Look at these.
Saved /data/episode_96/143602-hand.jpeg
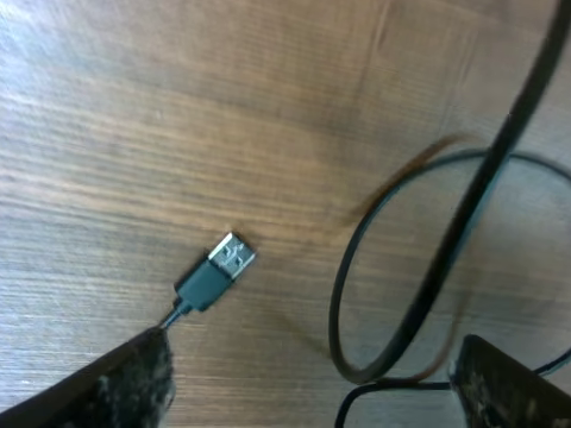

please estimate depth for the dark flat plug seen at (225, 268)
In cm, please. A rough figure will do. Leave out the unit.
15
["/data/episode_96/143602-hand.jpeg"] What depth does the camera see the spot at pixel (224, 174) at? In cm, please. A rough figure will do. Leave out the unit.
14
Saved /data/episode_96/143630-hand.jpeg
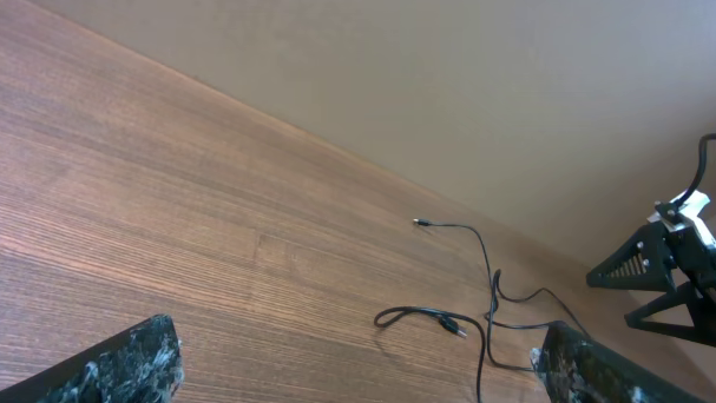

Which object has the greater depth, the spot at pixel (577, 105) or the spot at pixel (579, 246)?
spot at pixel (579, 246)
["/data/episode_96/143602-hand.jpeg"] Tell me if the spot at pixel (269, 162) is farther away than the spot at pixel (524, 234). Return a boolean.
false
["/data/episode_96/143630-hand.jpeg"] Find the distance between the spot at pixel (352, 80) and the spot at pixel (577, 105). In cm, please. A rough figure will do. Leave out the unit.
39
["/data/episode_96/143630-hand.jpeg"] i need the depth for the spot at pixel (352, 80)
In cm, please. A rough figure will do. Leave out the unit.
59
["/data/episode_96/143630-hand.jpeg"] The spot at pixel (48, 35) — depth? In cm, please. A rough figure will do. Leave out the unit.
44
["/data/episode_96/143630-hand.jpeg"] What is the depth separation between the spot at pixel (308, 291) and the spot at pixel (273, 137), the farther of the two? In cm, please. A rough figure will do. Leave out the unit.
20
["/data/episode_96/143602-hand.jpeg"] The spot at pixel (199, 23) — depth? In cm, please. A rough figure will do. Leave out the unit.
13
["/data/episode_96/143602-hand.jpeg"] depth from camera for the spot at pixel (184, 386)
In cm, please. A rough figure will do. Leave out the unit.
16
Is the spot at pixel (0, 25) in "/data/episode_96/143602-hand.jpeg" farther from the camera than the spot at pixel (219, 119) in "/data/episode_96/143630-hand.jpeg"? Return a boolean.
false
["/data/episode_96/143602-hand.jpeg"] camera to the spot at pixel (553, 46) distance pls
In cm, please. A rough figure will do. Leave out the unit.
14
